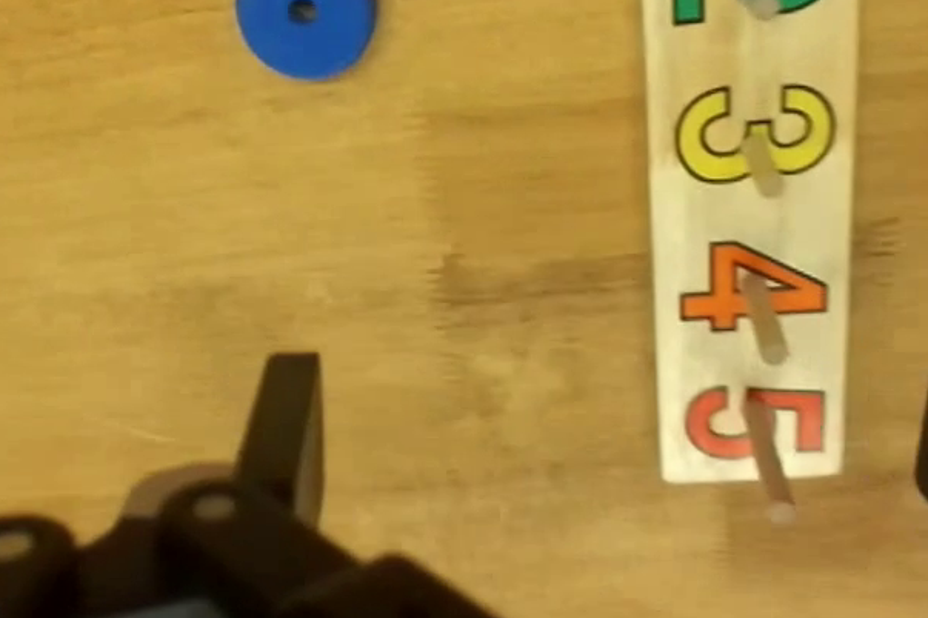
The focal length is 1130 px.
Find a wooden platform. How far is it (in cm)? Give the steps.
Position in the image: (748, 54)
Edges: (645, 98), (856, 98)
Apparent size = 856 - 645 = 211 px
Real size ≈ 5.6 cm
Depth = focal length × real size / apparent size = 1130 × 5.6 / 211 = 30.0 cm
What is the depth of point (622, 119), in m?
0.319
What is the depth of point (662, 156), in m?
0.319
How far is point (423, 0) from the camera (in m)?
0.311
